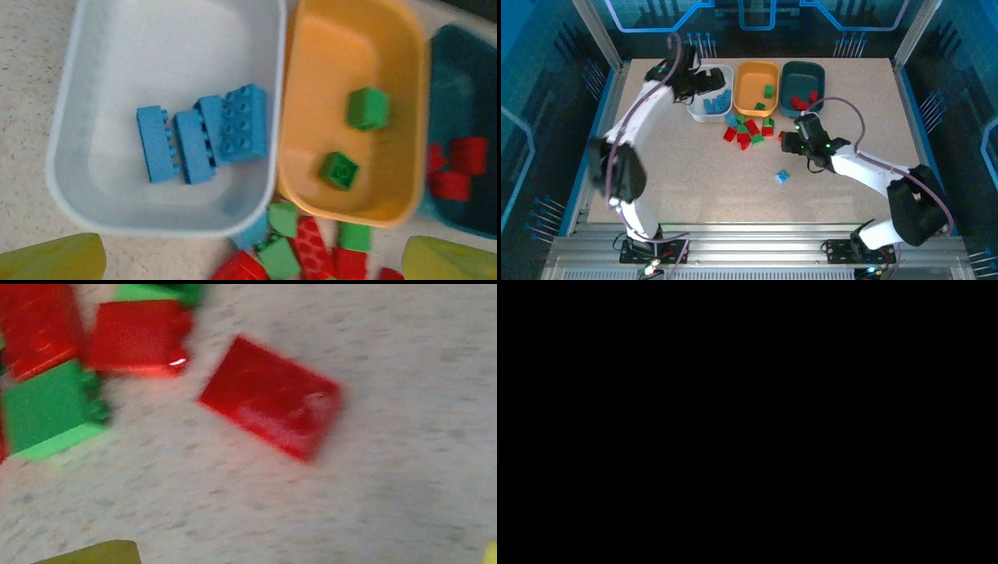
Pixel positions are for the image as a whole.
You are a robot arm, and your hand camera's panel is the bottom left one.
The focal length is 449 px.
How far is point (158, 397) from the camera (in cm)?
20.0
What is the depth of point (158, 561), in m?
0.182
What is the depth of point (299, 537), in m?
0.174
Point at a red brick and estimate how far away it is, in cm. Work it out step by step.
Position in the image: (269, 397)
Edge pixels: (252, 435), (294, 361)
Apparent size = √((294 − 252)² + (435 − 361)²) = 85 px
Actual size ≈ 3.1 cm
Depth = focal length × actual size ÷ apparent size = 449 × 3.1 ÷ 85 = 16.4 cm
